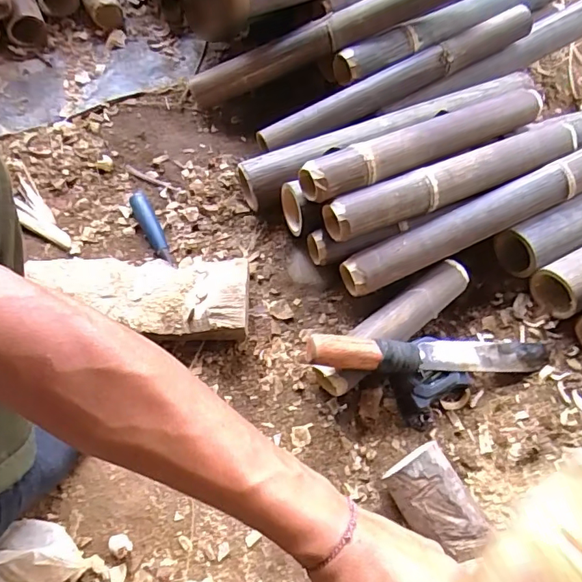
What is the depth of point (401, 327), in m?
0.619
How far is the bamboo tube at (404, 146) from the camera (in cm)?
69.2
